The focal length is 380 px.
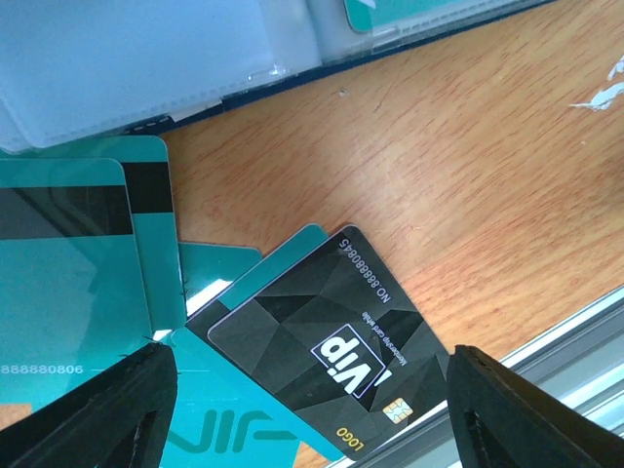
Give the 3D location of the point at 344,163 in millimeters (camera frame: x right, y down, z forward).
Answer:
(9, -18, 101)

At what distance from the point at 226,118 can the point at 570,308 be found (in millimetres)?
138

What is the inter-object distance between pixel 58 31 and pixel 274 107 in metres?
0.044

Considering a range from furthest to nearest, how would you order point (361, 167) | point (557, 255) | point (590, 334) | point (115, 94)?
point (590, 334) > point (557, 255) > point (361, 167) > point (115, 94)

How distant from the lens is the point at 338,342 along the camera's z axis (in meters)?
0.123

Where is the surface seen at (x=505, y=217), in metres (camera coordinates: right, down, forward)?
(0.061, -0.004, 0.118)

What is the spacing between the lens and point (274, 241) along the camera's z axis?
10.5 cm

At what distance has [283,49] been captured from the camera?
0.078m

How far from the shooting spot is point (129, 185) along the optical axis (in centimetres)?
8.8

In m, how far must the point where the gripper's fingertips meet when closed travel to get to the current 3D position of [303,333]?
0.023

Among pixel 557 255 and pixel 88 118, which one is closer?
pixel 88 118

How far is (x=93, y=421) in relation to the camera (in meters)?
0.065

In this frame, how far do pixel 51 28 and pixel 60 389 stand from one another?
3.74 inches

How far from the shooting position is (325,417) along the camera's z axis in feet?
0.442

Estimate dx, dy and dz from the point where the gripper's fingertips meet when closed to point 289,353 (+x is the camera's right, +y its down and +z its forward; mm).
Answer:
(-7, 5, 25)

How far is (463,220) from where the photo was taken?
11.5 cm

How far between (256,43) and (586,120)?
0.320ft

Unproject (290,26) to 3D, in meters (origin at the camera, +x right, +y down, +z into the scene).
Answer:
(-0.004, -0.042, 0.077)

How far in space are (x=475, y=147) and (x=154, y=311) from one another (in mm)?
100

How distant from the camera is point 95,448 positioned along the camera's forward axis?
0.216 feet

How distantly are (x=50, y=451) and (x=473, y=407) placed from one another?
0.079 meters

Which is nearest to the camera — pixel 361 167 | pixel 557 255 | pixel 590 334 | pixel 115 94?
pixel 115 94

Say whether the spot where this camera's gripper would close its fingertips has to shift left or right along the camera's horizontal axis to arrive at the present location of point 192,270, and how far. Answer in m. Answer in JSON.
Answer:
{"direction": "left", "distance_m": 0.032}

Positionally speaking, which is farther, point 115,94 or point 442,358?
point 442,358

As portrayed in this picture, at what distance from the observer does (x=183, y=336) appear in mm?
110

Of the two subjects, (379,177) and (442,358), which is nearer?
(379,177)

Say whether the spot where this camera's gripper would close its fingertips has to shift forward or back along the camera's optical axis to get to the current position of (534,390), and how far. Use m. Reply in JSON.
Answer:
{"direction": "back", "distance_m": 0.027}
